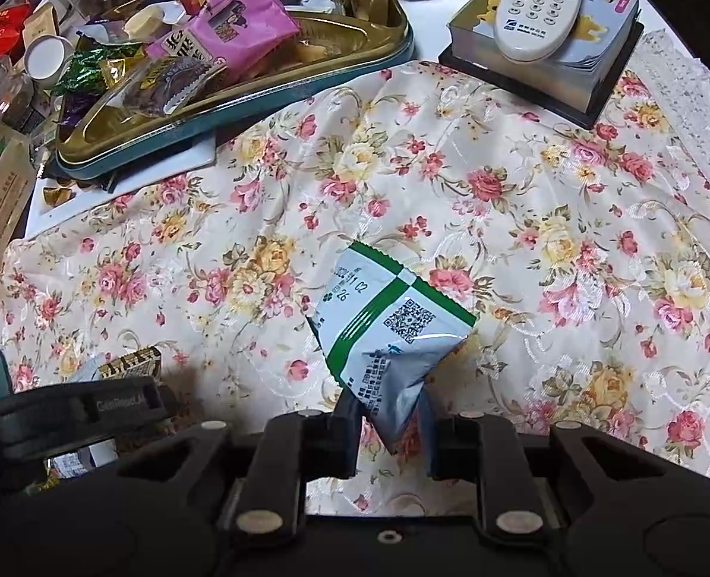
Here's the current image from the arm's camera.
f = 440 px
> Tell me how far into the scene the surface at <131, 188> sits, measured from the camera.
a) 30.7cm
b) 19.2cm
a
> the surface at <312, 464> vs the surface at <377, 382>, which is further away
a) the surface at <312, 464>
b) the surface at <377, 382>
b
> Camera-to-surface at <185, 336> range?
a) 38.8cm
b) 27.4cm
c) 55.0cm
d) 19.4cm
b
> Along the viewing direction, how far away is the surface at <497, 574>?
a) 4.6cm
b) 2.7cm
a
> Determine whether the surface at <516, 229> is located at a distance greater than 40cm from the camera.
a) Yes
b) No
b
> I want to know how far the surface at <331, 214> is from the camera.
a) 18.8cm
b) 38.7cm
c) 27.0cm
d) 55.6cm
c
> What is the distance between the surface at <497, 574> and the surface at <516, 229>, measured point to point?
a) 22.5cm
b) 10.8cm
a
